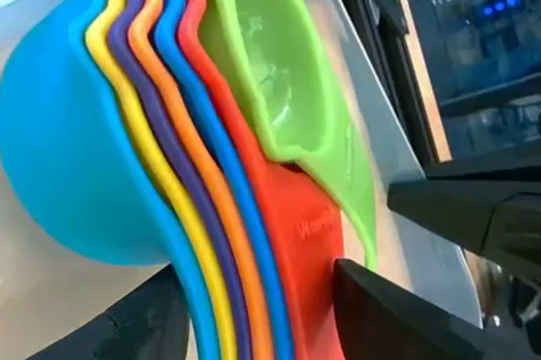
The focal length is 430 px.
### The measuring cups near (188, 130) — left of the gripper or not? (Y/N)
Y

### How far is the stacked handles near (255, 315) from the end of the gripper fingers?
~0.8 inches

